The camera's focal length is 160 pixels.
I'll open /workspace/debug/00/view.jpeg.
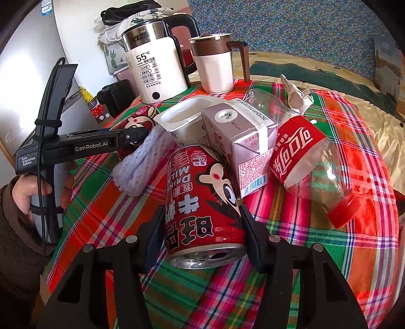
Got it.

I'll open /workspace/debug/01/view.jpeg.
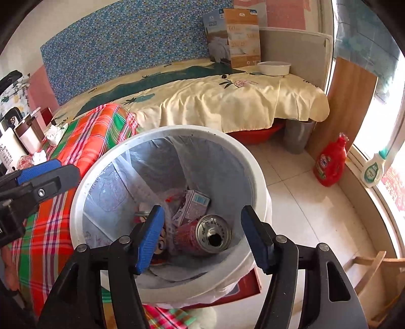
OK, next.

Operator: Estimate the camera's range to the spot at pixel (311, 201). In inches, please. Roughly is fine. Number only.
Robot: 26
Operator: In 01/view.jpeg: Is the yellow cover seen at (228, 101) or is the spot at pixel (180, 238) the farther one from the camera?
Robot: yellow cover seen at (228, 101)
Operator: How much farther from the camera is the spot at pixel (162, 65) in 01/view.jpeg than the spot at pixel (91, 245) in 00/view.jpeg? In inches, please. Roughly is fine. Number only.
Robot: 44
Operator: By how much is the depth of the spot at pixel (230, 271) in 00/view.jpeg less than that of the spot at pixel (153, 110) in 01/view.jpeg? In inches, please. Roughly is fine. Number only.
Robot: 17
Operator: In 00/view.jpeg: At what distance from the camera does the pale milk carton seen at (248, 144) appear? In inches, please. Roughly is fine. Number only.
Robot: 4
